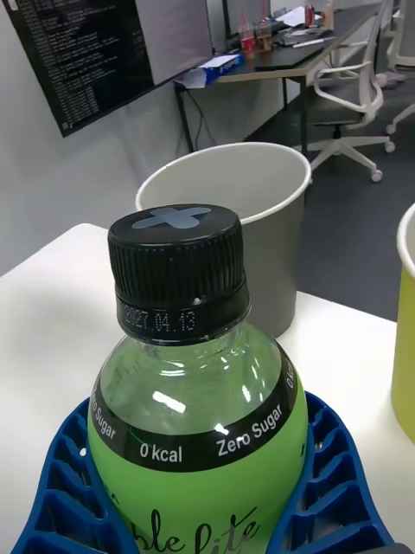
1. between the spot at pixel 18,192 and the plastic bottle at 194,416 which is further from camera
spot at pixel 18,192
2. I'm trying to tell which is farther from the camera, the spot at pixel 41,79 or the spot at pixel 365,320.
spot at pixel 41,79
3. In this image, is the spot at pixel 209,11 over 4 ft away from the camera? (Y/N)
Y
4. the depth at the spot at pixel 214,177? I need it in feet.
1.6
